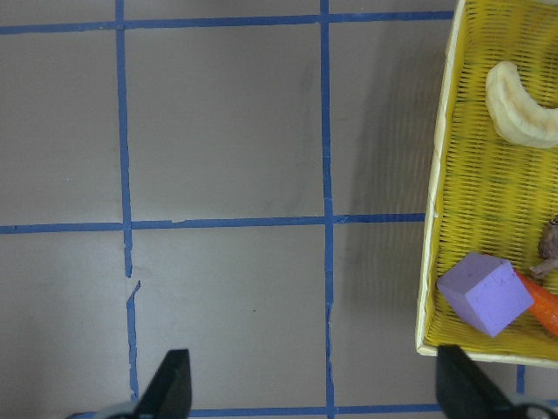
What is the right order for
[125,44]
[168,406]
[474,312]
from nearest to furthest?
[168,406] < [474,312] < [125,44]

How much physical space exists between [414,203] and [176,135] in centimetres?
29.8

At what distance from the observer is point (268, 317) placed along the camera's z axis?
49.6 centimetres

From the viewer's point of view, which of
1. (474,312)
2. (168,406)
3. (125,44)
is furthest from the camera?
(125,44)

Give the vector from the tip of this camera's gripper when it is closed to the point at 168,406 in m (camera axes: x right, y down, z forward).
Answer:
(-0.044, -0.002, -0.043)

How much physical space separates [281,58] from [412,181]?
215mm

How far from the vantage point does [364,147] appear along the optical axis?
484 mm

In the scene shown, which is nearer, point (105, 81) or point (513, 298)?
point (513, 298)

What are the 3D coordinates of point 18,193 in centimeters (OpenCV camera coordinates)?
(-32.3, -1.6, 48.9)

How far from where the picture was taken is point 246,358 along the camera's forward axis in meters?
0.50

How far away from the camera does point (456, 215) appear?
18.95 inches

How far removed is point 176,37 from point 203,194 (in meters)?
0.19

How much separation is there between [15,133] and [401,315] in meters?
0.52

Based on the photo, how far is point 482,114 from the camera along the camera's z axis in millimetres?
477

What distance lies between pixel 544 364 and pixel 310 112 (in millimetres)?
374

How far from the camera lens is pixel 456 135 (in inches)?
18.81

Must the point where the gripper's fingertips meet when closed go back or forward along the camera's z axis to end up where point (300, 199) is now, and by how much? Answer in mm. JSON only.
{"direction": "forward", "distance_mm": 328}

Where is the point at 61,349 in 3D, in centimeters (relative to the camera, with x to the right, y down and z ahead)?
(-27.8, 17.8, 50.0)

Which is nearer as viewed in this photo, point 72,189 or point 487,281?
point 487,281

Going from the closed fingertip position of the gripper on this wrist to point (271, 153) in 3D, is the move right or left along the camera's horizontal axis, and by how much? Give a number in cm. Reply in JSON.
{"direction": "left", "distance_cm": 2.6}

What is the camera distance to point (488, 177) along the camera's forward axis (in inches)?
18.94

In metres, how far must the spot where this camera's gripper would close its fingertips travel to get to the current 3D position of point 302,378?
0.37

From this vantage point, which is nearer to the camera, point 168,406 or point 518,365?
point 168,406

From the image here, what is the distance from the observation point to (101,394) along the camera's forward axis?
50.4 cm

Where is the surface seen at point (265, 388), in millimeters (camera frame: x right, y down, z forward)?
(-23, 226, 501)

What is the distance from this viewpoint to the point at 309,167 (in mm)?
485

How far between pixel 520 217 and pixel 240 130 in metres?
0.35
